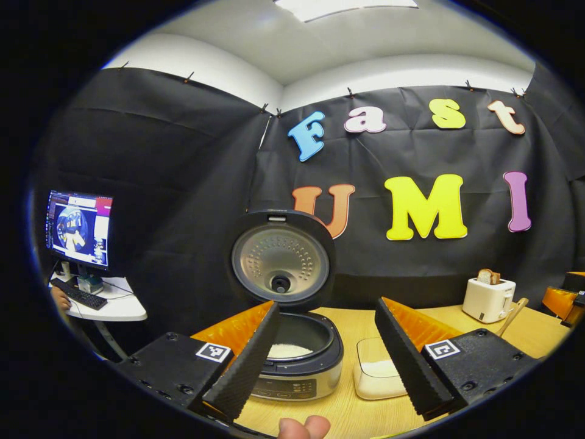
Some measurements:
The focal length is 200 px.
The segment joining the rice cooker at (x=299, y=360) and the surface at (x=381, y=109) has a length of 112.2 cm.
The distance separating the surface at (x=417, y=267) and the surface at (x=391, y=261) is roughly 10.8 cm.
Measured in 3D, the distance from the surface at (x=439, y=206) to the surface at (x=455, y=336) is 71.5 cm.
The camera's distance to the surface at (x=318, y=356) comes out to 21.0 cm.
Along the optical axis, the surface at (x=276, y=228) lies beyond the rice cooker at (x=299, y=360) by 14.6 cm.
